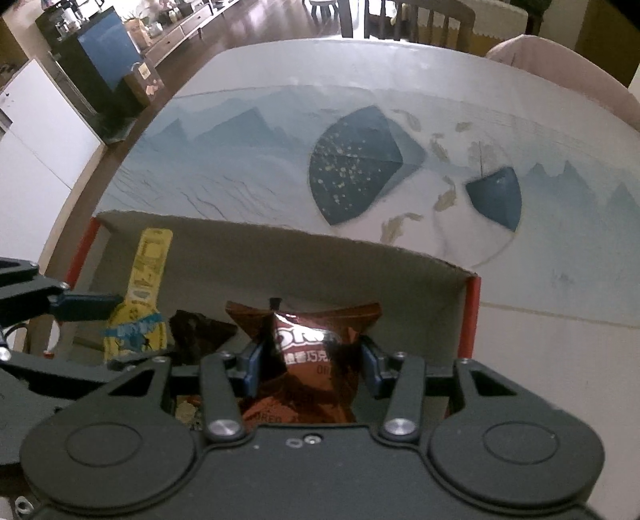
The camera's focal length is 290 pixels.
Question: What is the true 3D distance from pixel (75, 258) to pixel (464, 41) in millimeters?
Answer: 985 millimetres

Question: Give me the depth of pixel (464, 41). Answer in millimeters.
Answer: 581 millimetres

Question: Distance, pixel (539, 331) to pixel (566, 239) in millimeters?
Answer: 119 millimetres

Question: Let me check the distance from pixel (168, 309) to pixel (286, 406). Answer in millimeters.
Answer: 198 millimetres

Question: Pixel (566, 239) — depth in millimeters?
Answer: 243 millimetres

Question: Who is nearer to the camera, pixel (286, 406) or pixel (75, 258)?
Answer: pixel (286, 406)

Question: Camera distance of pixel (539, 331) in millimeters?
Answer: 217 millimetres

Question: Say which is nearer to the lens: pixel (83, 183) or pixel (168, 309).
Answer: pixel (168, 309)

